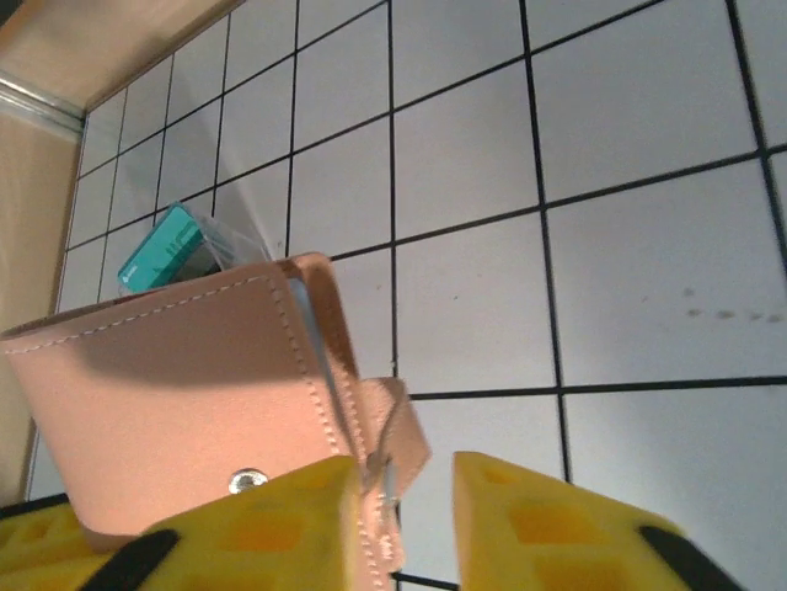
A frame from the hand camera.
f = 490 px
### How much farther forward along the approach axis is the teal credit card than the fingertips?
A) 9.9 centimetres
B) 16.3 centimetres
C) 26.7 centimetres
C

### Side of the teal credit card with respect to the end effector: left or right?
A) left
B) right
A

